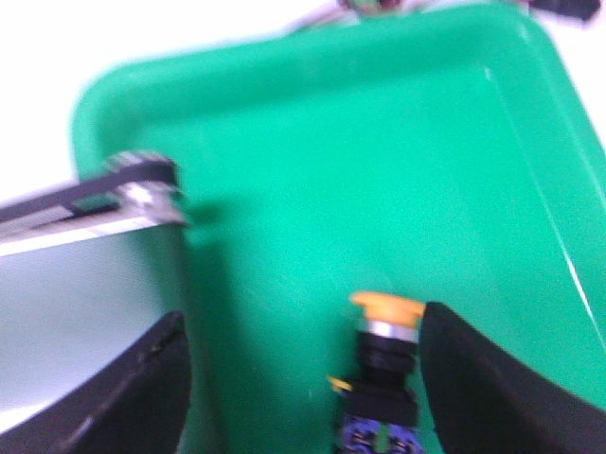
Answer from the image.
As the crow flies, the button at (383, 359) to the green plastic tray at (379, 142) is twelve centimetres.
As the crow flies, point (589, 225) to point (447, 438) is nineteen centimetres.
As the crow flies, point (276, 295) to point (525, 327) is thirteen centimetres.
